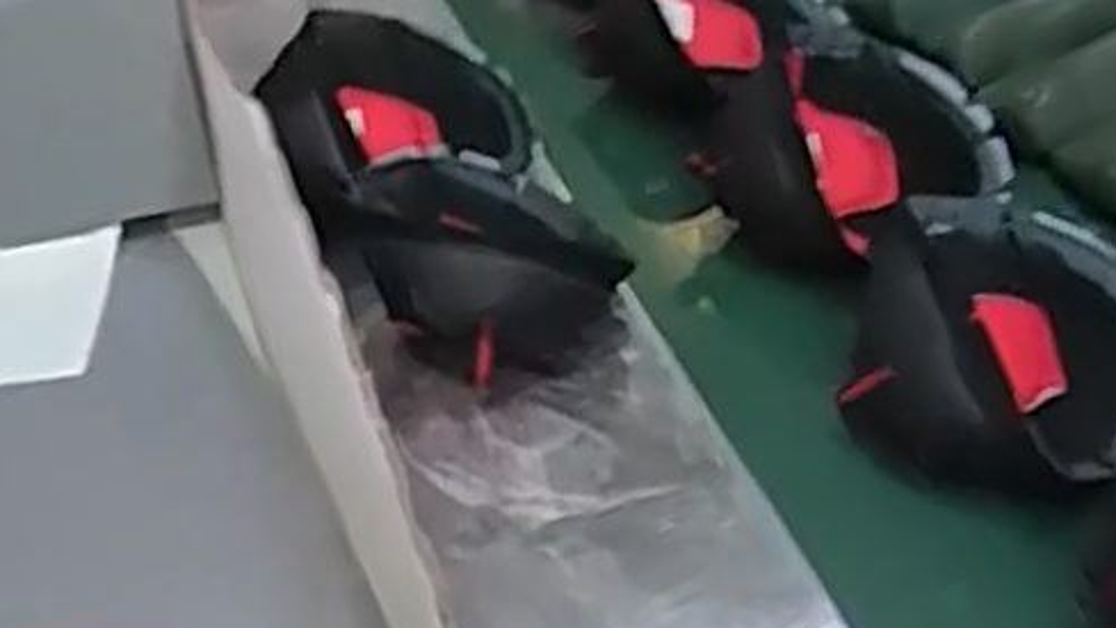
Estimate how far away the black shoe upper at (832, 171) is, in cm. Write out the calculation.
Edge pixels: (690, 158), (1010, 156)
Physical span ≈ 19.4 cm
Span in the image = √((1010 − 690)² + (158 − 156)²) = 320 px
Focal length ≈ 1430 px
Distance from the camera = focal length × physical span ÷ span in the image = 1430 × 19.4 ÷ 320 = 86.7 cm
